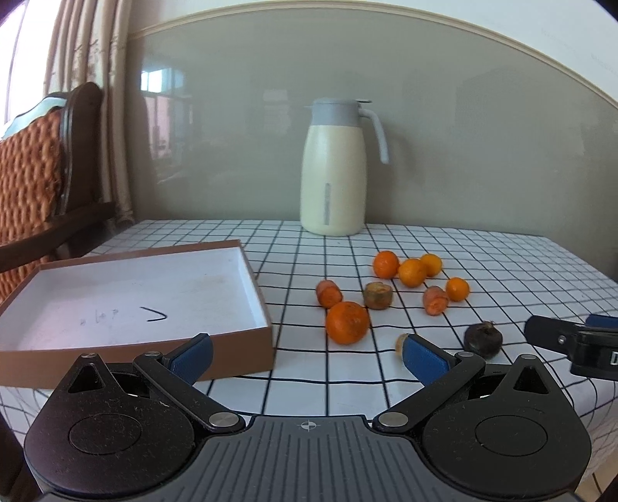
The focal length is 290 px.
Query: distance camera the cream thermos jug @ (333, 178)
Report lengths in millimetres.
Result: 520 millimetres
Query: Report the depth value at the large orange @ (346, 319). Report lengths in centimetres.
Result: 26.0 centimetres
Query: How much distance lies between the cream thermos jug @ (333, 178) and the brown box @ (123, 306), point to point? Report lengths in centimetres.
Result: 41.1 centimetres
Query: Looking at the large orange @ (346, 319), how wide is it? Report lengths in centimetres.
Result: 4.1 centimetres
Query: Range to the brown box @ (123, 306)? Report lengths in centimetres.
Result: 30.5 centimetres
